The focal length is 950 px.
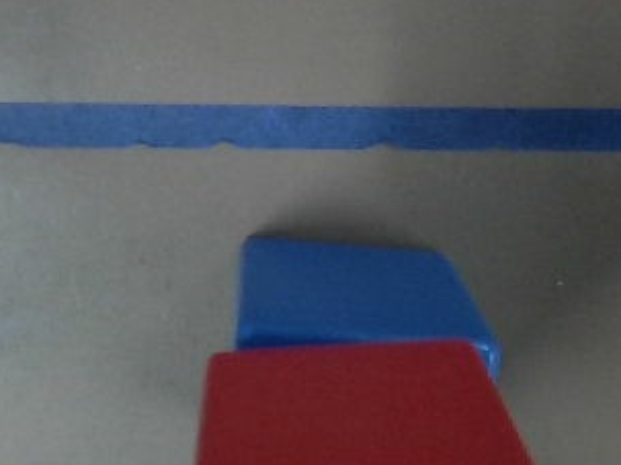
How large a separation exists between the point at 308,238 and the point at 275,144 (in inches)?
0.94

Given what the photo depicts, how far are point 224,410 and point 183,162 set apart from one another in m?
0.075

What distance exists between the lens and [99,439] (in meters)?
0.235

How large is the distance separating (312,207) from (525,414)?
0.077 meters

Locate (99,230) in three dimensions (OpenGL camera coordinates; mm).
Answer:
(-48, 0, -217)

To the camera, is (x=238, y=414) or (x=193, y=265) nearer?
(x=238, y=414)

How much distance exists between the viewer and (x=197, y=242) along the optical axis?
219 mm

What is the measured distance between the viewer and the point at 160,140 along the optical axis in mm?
211

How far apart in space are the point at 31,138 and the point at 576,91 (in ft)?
0.400

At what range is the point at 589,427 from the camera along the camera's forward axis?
241mm

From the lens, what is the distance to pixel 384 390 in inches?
6.19

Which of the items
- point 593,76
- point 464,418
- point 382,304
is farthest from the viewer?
point 593,76

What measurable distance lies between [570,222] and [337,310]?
0.070 m

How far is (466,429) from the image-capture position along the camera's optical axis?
0.146 m

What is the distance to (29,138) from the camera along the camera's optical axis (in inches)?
8.23

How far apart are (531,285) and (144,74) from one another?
10.3 centimetres

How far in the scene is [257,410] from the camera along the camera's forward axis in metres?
0.153

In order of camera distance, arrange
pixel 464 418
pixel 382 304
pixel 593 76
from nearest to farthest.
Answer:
pixel 464 418 → pixel 382 304 → pixel 593 76

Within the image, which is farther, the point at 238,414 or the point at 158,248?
the point at 158,248

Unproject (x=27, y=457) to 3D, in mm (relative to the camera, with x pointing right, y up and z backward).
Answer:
(-71, -56, -236)

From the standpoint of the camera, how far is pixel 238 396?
158 millimetres

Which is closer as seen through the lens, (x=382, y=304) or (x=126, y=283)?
(x=382, y=304)

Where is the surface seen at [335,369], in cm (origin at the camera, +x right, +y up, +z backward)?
(0.4, -2.4, -16.4)
